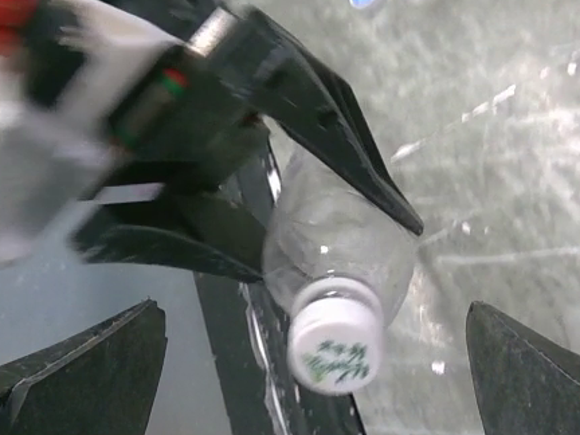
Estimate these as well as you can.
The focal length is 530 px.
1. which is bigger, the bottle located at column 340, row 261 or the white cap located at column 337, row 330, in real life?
bottle
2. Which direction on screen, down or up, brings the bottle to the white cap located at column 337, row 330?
down
